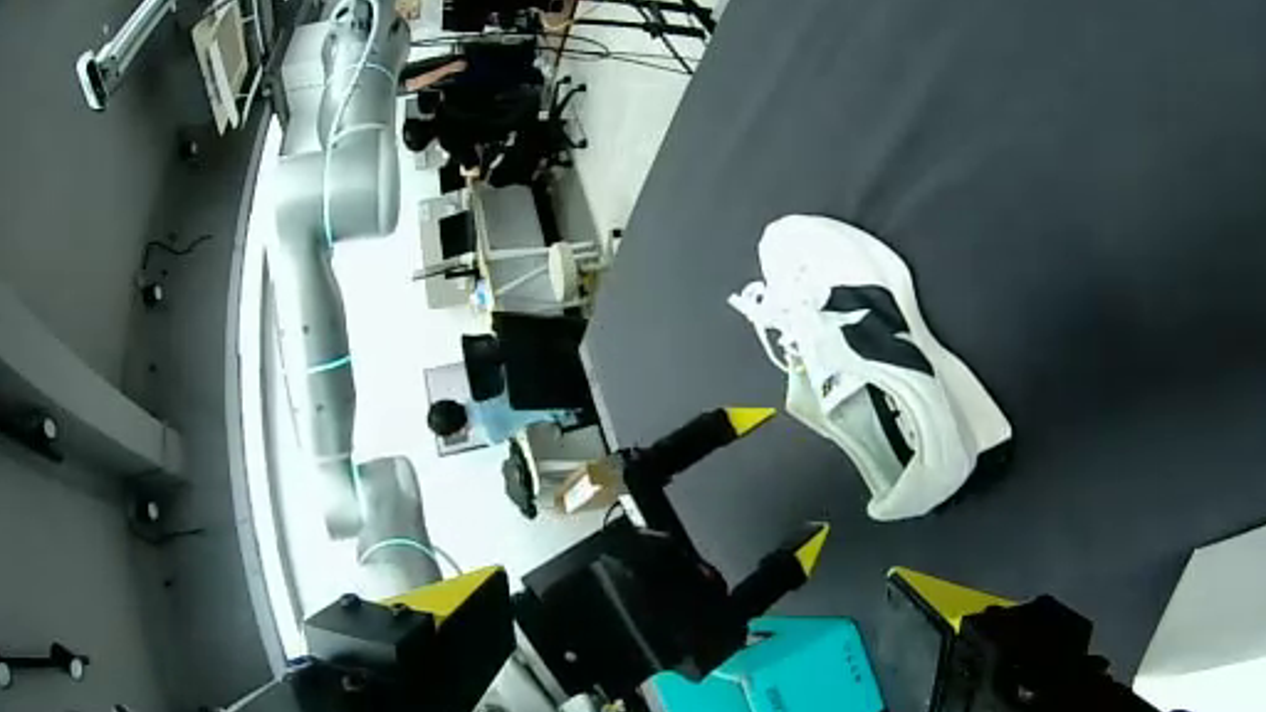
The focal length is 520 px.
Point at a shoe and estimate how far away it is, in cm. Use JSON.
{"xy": [832, 307], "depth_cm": 38.8}
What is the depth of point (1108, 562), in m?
0.267
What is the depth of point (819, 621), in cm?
58.0
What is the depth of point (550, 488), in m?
3.100
